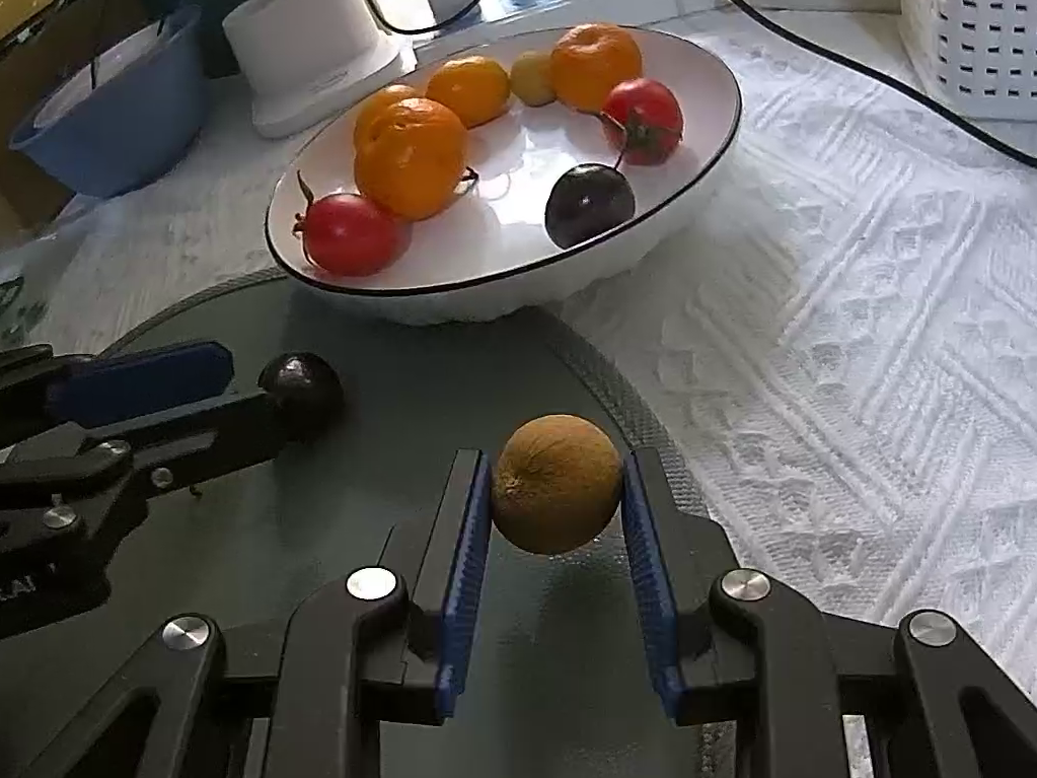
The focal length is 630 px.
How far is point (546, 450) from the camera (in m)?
0.11
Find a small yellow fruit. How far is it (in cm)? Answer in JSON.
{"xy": [553, 497], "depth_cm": 11.0}
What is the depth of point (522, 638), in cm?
12.2
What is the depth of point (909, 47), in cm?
23.6
